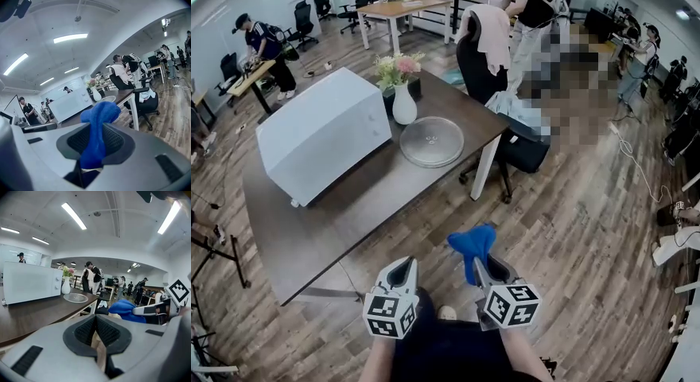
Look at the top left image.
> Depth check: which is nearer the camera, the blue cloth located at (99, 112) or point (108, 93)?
blue cloth located at (99, 112)
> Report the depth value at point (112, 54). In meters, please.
2.805
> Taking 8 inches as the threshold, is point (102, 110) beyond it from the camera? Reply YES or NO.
NO
